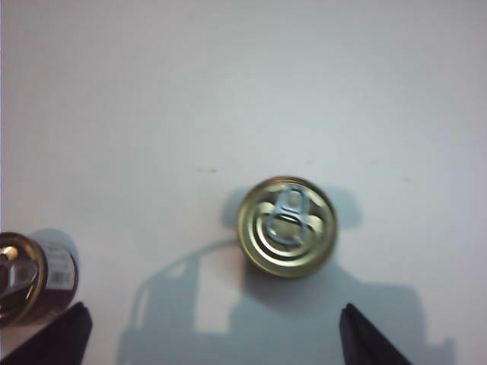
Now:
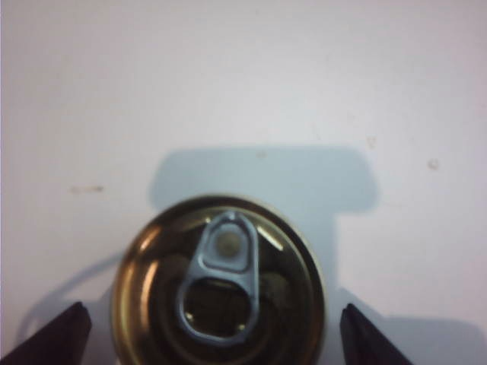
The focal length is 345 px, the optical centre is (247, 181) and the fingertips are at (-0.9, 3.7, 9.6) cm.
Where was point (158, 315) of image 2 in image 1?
[257, 228]
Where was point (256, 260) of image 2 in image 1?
[306, 209]
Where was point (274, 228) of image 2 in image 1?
[317, 195]
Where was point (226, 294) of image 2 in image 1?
[290, 222]
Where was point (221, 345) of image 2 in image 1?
[287, 244]
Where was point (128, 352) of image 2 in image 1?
[241, 242]
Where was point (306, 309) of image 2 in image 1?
[328, 233]
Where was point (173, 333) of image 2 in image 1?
[263, 237]
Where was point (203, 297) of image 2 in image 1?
[278, 223]
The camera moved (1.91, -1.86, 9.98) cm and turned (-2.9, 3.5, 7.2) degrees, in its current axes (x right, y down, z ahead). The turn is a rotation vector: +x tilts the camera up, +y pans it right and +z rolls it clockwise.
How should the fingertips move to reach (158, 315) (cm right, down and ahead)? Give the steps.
In image 1: (257, 228)
Lens distortion: small
Without the rotation = (257, 228) rotated by (2.9, -3.5, -7.2) degrees = (241, 210)
Parallax in y = 210 - 315 = -105 px
Pixels from centre = 210 - 181 = 29 px
Depth = (focal length * move down - pixels from centre * move ahead) / parallax = (345 * (-1.86) - 29 * 9.98) / (-105) = (-641.7 - 289.42) / (-105) = -931.12 / (-105) = 8.9 cm
Right of the camera = (x - centre x) * depth / focal length = (158 - 247) * 8.9 / 345 = -2.3 cm
Down from the camera = (y - centre y) * depth / focal length = (315 - 181) * 8.9 / 345 = 3.5 cm
From the fingertips = (right, down, depth) - fingertips = (-2.3, 3.5, 8.9) - (-0.9, 3.7, 9.6) = (-1.4, -0.2, -0.7) cm
Between the fingers? yes
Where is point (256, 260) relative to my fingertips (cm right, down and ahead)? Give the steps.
In image 1: (306, 209)
Lens distortion: small
Without the rotation = (306, 209) rotated by (2.9, -3.5, -7.2) degrees = (286, 185)
Parallax in y = 185 - 260 = -75 px
Pixels from centre = 185 - 181 = 4 px
Depth = (focal length * move down - pixels from centre * move ahead) / parallax = (345 * (-1.86) - 4 * 9.98) / (-75) = (-641.7 - 39.92) / (-75) = -681.62 / (-75) = 9.1 cm
Right of the camera = (x - centre x) * depth / focal length = (256 - 247) * 9.1 / 345 = 0.2 cm
Down from the camera = (y - centre y) * depth / focal length = (260 - 181) * 9.1 / 345 = 2.1 cm
From the fingertips = (right, down, depth) - fingertips = (0.2, 2.1, 9.1) - (-0.9, 3.7, 9.6) = (1.1, -1.6, -0.5) cm
Between the fingers? maybe
